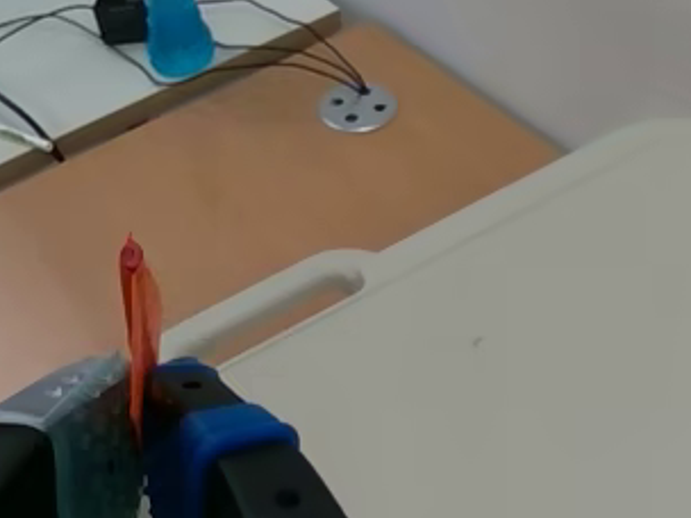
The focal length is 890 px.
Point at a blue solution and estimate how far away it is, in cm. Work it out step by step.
Pixel: (182, 48)
Endpoints: (147, 30), (209, 28)
Span in pixels = √((209 - 147)² + (30 - 28)²) = 62 px
True span ≈ 6.3 cm
Depth = focal length · true span / span in pixels = 890 · 6.3 / 62 = 90.4 cm
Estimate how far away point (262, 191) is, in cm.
80.5
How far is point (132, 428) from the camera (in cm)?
12.6
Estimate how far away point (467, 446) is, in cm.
36.8
